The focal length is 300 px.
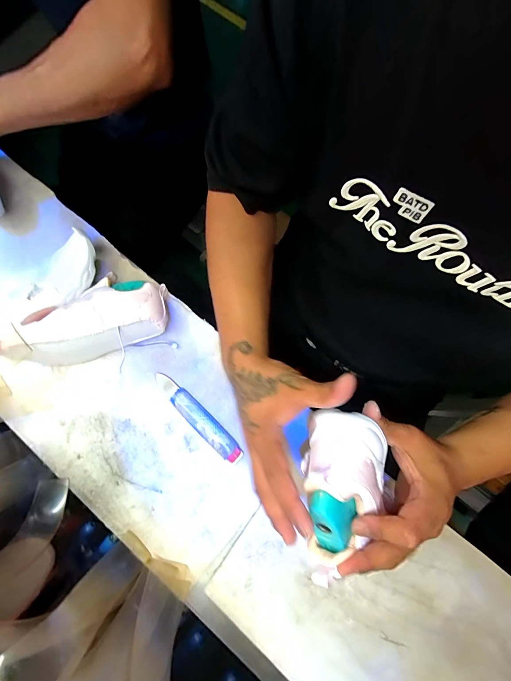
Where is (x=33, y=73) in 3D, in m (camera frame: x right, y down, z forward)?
(-0.261, -0.313, 0.353)

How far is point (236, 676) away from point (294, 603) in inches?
5.74

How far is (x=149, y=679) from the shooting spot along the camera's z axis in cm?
28.3

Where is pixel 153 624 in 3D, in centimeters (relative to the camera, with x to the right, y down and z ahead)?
(-11.0, 30.8, 32.6)

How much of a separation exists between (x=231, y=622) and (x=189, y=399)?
288 millimetres

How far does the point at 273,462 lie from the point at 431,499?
0.487ft

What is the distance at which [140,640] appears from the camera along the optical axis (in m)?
0.306

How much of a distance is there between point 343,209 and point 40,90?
0.388 metres

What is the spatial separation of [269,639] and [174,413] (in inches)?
12.06

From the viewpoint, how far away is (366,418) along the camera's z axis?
0.292 m

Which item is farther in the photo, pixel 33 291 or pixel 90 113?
pixel 33 291

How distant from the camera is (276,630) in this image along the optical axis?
377 millimetres

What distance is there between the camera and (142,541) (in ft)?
1.312

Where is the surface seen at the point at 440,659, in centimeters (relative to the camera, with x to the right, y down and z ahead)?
(23.3, 40.1, 37.8)

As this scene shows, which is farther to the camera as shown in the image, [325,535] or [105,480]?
[105,480]

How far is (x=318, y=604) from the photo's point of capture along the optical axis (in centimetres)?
38.4

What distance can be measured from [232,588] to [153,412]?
0.252 metres

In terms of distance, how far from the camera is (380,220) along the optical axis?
0.261 m

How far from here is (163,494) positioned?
41.2cm

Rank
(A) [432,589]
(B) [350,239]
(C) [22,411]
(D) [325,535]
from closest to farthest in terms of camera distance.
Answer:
(D) [325,535]
(B) [350,239]
(A) [432,589]
(C) [22,411]

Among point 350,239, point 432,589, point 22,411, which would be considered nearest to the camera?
point 350,239

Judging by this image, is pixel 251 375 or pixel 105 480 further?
pixel 105 480

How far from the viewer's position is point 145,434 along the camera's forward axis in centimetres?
42.9
